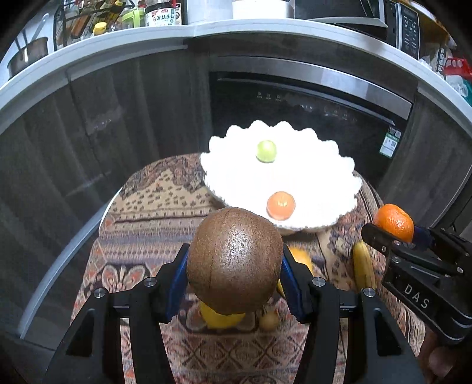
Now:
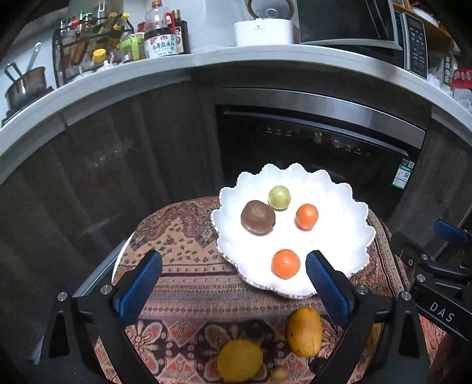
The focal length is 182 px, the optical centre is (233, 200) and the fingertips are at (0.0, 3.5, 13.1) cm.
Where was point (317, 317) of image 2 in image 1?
[309, 257]
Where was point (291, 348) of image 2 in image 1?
[281, 293]
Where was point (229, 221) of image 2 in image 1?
[219, 166]
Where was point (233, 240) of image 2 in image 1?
[221, 182]
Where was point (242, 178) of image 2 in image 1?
[231, 131]
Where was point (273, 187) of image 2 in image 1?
[261, 141]
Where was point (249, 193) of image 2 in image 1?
[238, 145]
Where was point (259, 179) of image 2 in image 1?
[248, 133]
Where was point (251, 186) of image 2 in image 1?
[240, 139]
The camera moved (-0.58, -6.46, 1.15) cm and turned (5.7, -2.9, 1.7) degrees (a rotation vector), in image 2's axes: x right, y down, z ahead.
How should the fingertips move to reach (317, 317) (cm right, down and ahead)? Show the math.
Same point in image 1: (309, 257)
Lens distortion: too large to triangulate
Depth by eye ≈ 18.8 cm
Right of the camera ≈ 11.3 cm
Down from the camera ≈ 15.7 cm
Offset = (right, down, depth) - fingertips = (11.3, 15.7, 18.8) - (0.0, 3.5, 13.1) = (11.3, 12.2, 5.7) cm
If I closed now, would that point be between the fingertips? no
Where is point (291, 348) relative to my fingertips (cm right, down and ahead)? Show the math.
Same point in image 1: (281, 293)
Lens distortion: too large to triangulate
Depth by eye ≈ 17.4 cm
Right of the camera ≈ 7.7 cm
Down from the camera ≈ 19.7 cm
Offset = (right, down, depth) - fingertips = (7.7, 19.7, 17.4) - (0.0, 3.5, 13.1) = (7.7, 16.2, 4.3) cm
If I closed now, would that point be between the fingertips? no
